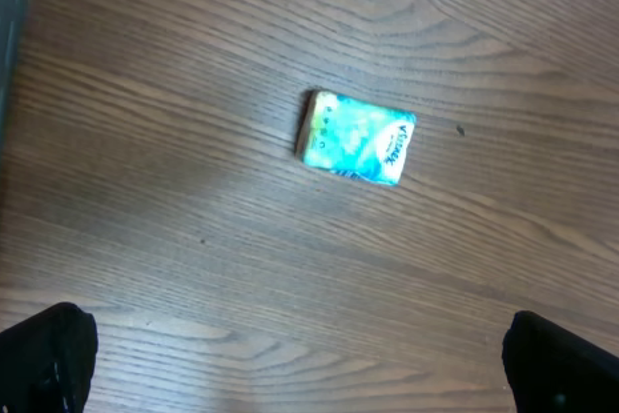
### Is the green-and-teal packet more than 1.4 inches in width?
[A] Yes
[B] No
[A]

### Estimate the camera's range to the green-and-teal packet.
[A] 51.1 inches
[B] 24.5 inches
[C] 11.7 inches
[C]

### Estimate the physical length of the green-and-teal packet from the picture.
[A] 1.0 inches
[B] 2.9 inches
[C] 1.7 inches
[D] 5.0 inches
[B]

